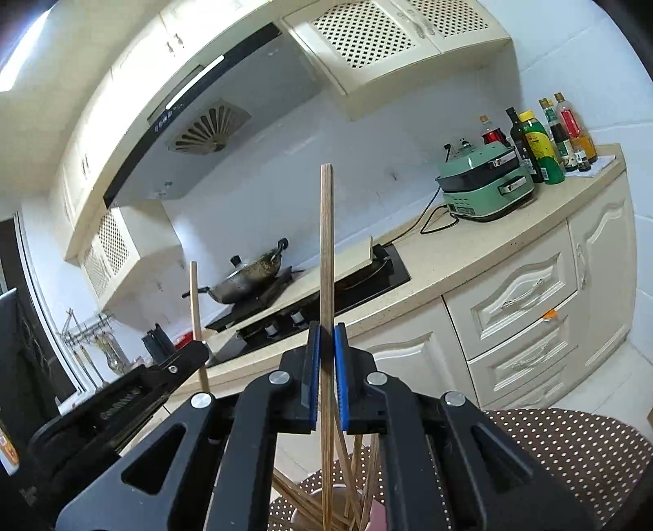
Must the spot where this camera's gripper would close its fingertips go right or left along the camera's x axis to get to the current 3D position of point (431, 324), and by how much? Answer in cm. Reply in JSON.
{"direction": "right", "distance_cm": 24.0}

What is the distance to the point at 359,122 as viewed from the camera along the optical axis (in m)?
0.937

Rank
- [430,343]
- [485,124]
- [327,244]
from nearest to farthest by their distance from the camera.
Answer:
[327,244] → [430,343] → [485,124]

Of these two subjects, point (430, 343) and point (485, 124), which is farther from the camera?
point (485, 124)

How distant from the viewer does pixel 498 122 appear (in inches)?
31.37

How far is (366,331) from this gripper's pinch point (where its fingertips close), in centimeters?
45.0

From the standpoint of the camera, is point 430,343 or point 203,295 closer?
point 430,343

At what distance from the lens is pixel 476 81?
760 mm

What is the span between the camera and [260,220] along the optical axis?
1.129 metres

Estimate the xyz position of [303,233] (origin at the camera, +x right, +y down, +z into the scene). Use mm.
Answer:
(-101, -149, 1117)

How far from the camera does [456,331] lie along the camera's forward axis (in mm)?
523

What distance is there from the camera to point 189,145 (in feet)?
2.578

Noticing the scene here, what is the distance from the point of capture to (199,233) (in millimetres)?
1197

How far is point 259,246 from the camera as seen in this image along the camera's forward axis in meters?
1.166

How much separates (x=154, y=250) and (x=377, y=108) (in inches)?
48.37

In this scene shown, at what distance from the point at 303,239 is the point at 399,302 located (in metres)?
0.689

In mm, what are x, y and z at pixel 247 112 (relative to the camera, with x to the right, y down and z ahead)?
(-304, -604, 818)

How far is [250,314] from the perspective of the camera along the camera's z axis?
0.772 m

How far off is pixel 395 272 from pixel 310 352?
609mm

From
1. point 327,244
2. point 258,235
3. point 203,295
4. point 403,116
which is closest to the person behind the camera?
point 327,244

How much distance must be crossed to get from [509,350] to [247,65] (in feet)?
3.533

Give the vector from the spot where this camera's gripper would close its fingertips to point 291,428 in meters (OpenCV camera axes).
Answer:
(-0.011, 0.013, -0.065)

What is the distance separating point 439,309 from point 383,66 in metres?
0.726

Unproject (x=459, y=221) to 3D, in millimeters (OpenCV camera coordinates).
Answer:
(446, -147, 744)

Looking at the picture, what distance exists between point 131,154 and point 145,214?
1.708ft

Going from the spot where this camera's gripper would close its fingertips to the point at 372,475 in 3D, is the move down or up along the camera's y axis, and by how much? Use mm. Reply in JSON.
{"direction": "down", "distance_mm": 244}

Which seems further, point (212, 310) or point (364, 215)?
point (212, 310)
